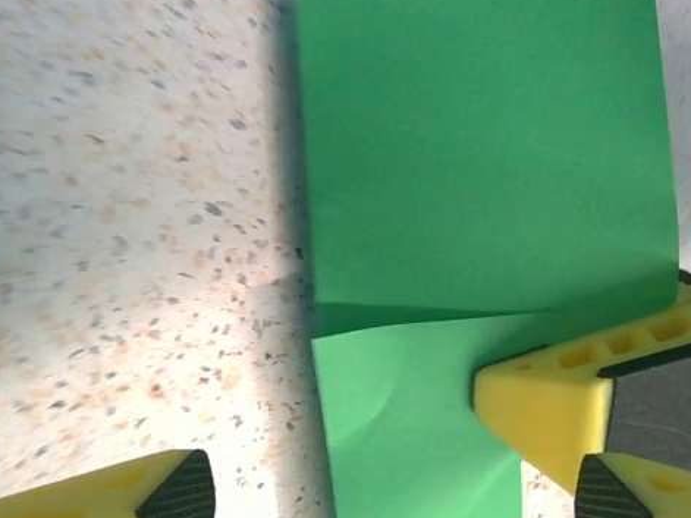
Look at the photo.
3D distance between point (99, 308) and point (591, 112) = 14.0 cm
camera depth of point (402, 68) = 16.1 cm
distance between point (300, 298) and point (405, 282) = 3.5 cm
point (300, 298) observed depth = 17.9 cm
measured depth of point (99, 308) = 14.9 cm
